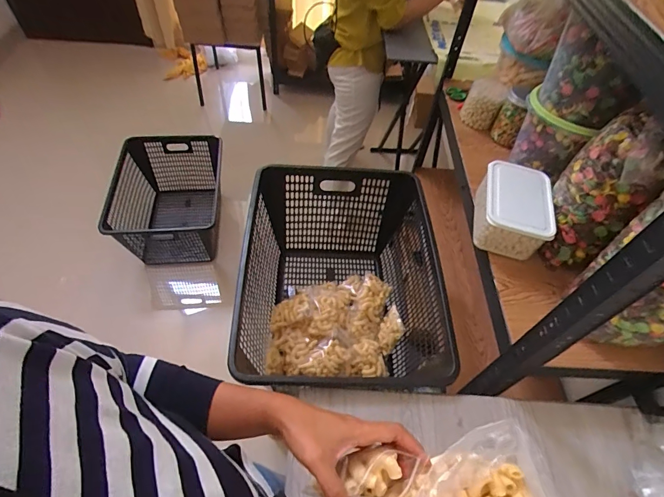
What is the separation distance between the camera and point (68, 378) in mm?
240

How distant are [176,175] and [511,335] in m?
1.663

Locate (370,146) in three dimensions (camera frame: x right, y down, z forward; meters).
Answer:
(0.221, -0.590, 2.202)

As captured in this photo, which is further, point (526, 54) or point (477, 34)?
point (477, 34)

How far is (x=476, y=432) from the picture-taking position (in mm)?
361

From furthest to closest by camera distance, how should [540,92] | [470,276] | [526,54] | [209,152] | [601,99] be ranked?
[209,152]
[470,276]
[526,54]
[540,92]
[601,99]

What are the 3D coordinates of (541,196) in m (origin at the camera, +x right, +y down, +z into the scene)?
(0.408, -0.101, 0.741)

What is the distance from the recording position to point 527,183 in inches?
30.40

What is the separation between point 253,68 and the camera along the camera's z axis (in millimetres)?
2504

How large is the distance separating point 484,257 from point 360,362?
0.403 m

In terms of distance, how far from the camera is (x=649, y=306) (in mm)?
559

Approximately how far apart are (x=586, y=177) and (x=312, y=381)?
23.85 inches

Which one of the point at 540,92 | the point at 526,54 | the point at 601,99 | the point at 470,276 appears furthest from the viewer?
the point at 470,276

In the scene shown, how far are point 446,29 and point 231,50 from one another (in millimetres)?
1391

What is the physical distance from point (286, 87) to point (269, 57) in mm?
210

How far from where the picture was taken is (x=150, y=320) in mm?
1855

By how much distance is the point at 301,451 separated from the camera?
368 millimetres

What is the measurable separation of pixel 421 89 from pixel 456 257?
1.374 meters

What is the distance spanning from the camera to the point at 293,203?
108.5 centimetres

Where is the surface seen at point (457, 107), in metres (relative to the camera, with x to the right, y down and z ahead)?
(0.351, -0.395, 1.067)

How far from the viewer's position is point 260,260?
96.1cm

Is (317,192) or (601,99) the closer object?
(601,99)

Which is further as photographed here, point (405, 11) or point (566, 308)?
point (405, 11)
